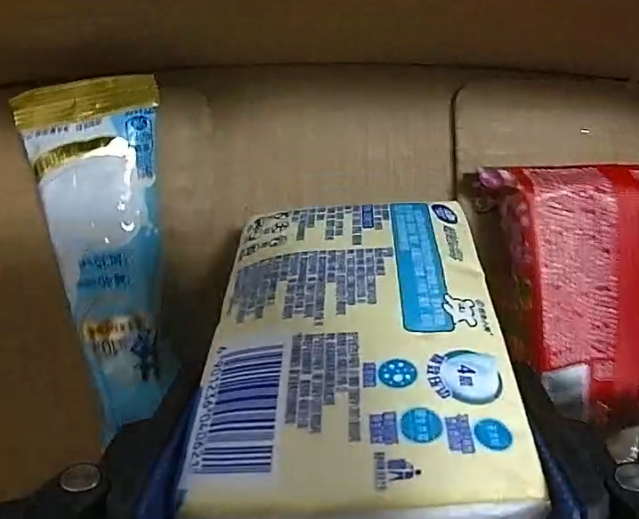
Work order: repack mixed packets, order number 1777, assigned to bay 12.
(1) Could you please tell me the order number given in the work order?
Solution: The order number is 1777.
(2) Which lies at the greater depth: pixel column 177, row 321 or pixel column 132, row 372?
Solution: Pixel column 177, row 321.
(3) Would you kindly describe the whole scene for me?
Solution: Three packages sit against brown cardboard: a blue and white one with a gold top on the left, a pale yellow one with a barcode in the middle, and a red one on the right. The dark fingers of a gripper are on either side of the yellow package.
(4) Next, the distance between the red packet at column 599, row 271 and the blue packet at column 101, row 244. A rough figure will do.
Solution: 15 centimeters.
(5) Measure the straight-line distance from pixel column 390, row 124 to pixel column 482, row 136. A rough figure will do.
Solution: 3 centimeters.
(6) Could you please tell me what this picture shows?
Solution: It shows several packaged items in a cardboard box, with dark gripper fingers reaching in from the bottom edge.
